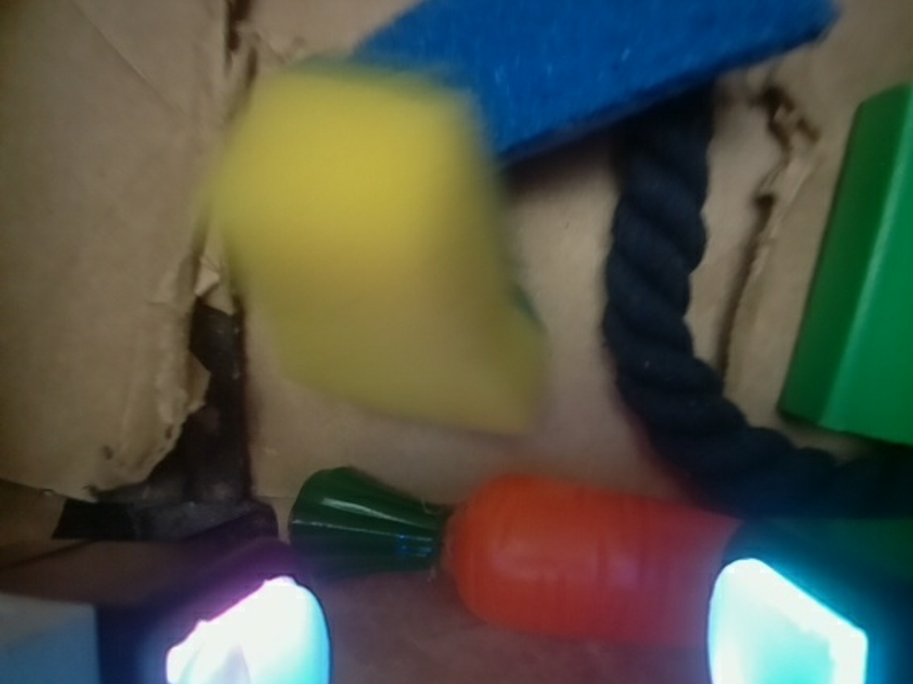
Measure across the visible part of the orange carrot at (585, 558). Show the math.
Real size ≈ 2.8 cm
Edges: (574, 638), (596, 487)
Size in pixels = √((596 − 574)² + (638 − 487)²) = 153 px
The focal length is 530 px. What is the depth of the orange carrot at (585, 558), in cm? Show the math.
Depth = focal length × real size ÷ size in pixels = 530 × 2.8 ÷ 153 = 9.7 cm
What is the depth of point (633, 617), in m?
0.093
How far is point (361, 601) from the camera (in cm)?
10.9
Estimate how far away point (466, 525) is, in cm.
9.8
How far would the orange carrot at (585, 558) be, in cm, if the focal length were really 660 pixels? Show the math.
Depth = focal length × real size ÷ size in pixels = 660 × 2.8 ÷ 153 = 12.1 cm
